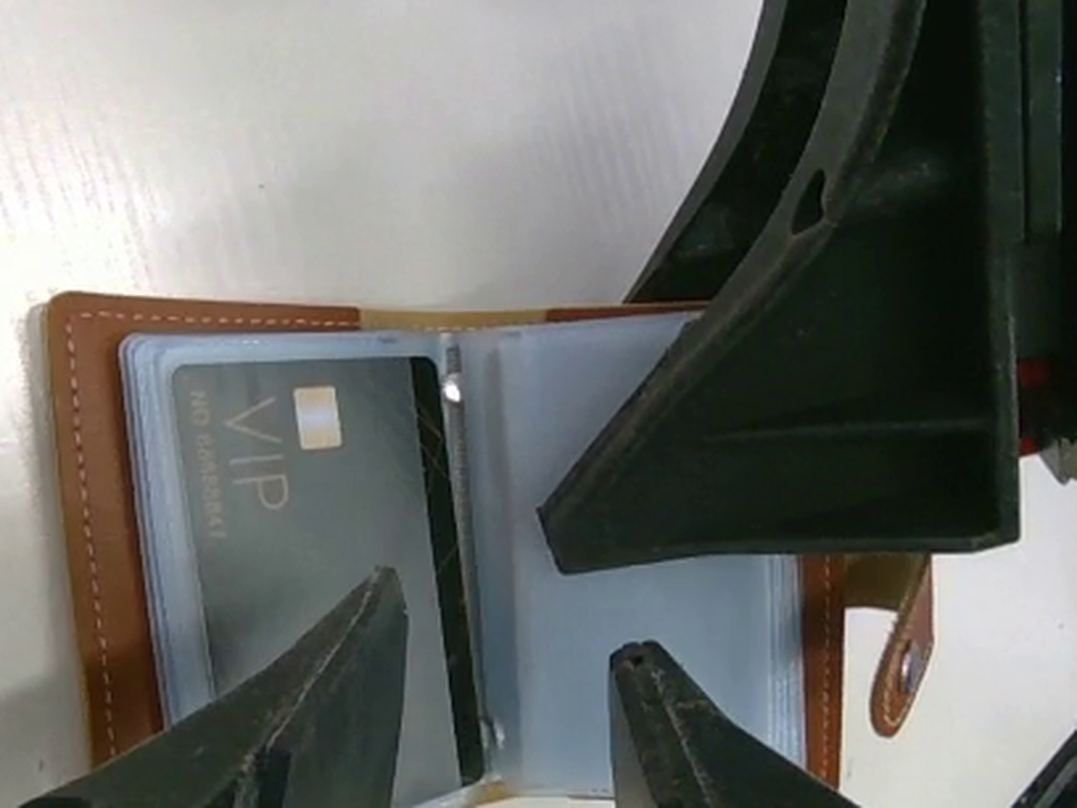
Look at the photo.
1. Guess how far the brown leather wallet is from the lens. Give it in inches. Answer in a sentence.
The distance between the lens and the brown leather wallet is 6.5 inches.
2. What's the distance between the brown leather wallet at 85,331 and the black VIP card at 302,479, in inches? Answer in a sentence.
distance from the brown leather wallet at 85,331 to the black VIP card at 302,479 is roughly 1.7 inches
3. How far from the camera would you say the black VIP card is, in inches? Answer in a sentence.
The black VIP card is at a depth of 7.3 inches.
